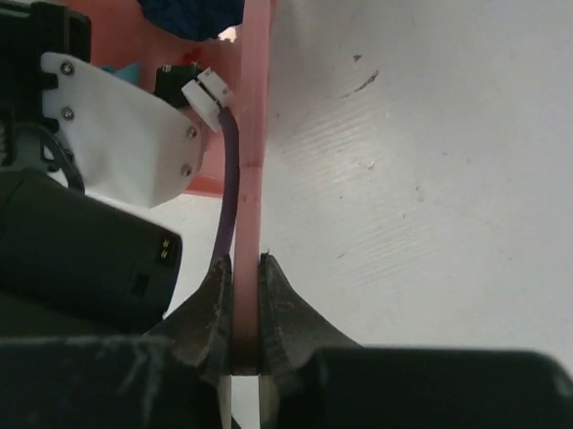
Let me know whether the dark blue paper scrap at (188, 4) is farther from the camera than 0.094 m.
yes
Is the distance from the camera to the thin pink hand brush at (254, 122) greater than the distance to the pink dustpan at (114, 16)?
no
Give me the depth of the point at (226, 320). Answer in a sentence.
From the lens, the point at (226, 320) is about 0.093 m away.
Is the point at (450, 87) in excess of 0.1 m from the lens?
yes
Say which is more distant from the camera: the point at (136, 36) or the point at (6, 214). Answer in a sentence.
Of the point at (136, 36) and the point at (6, 214), the one farther from the camera is the point at (136, 36).
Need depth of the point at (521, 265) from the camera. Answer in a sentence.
The z-distance from the camera to the point at (521, 265) is 0.318 m.
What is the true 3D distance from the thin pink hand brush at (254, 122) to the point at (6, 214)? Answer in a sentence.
The direct distance between the thin pink hand brush at (254, 122) and the point at (6, 214) works out to 0.075 m.
